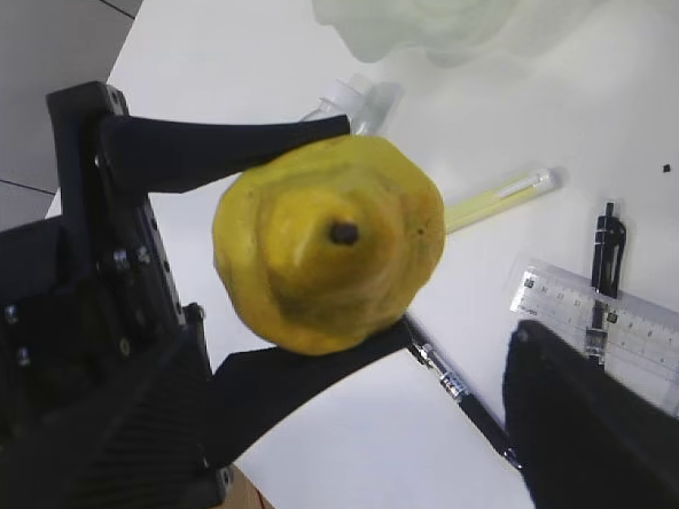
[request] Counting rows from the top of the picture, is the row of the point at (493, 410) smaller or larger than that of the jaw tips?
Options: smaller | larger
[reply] larger
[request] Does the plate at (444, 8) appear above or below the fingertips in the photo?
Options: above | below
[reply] above
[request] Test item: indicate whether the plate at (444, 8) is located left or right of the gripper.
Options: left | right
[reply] right
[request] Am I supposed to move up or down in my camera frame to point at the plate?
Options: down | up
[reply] up
